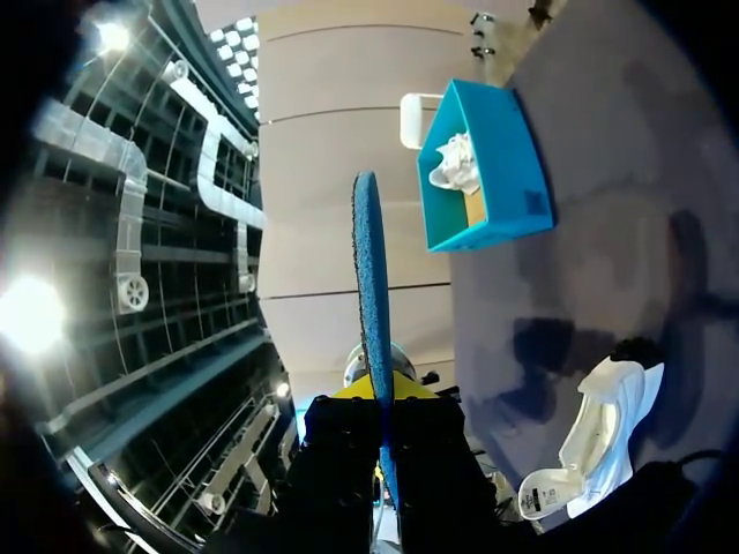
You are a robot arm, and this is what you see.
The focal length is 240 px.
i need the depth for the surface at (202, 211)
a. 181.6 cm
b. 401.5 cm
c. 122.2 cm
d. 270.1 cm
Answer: b.
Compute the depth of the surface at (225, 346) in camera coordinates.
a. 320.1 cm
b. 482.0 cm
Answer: b.
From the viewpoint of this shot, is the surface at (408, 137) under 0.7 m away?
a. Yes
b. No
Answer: b.
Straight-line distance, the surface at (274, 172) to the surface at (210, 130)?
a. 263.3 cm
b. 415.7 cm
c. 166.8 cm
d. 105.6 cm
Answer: b.
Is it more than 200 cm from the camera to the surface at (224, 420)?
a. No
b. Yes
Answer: b.
